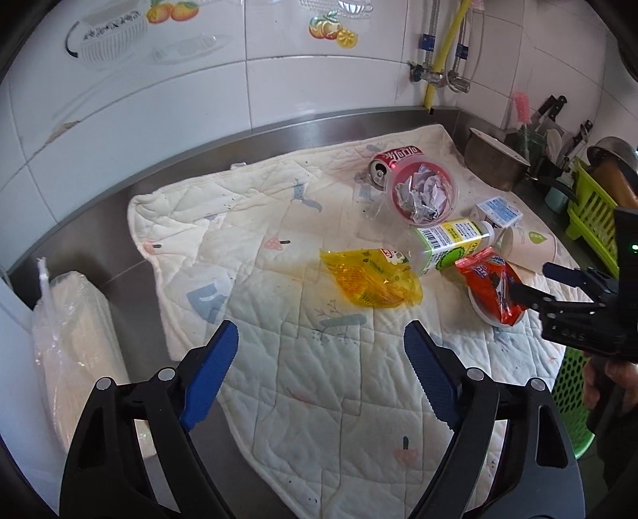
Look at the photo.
Give the 3D coordinates of the paper cup relative to the camera origin, in cm, with the axis convention x right, y down, z forward. Answer: [30.6, -2.1, 26.9]
Provide the 3D position vector of the green-label plastic bottle in the camera's frame, axes x right, y down, z forward, in cm. Answer: [15.2, -1.6, 25.8]
